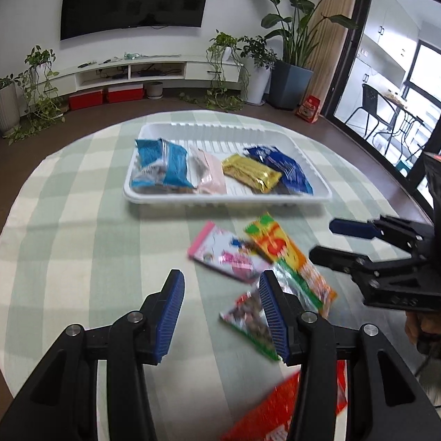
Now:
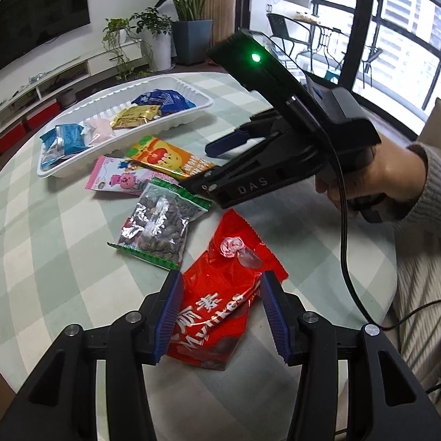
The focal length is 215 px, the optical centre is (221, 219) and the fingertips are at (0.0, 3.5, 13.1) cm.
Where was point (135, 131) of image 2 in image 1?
[255, 199]
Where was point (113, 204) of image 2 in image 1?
[213, 278]
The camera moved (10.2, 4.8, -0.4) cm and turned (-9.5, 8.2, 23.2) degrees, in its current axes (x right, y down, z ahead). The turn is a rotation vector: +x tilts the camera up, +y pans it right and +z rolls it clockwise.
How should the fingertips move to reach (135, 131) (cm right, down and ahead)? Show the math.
Match in image 1: (255, 199)
Lens distortion: too large to triangulate
Estimated depth ≈ 26.1 cm
Right of the camera ≈ -12.0 cm
Down from the camera ≈ -12.3 cm
From the fingertips = (right, down, depth) - fingertips = (-12.0, -12.3, 26.1) - (0.0, 3.5, 13.1) = (-12.0, -15.8, 13.0) cm
Between the fingers? no
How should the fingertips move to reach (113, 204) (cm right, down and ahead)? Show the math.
Match in image 1: (213, 278)
Lens distortion: too large to triangulate
Estimated depth ≈ 22.4 cm
Right of the camera ≈ -12.4 cm
Down from the camera ≈ -1.8 cm
From the fingertips = (right, down, depth) - fingertips = (-12.4, -1.8, 22.4) - (0.0, 3.5, 13.1) = (-12.4, -5.3, 9.3) cm
Between the fingers? no
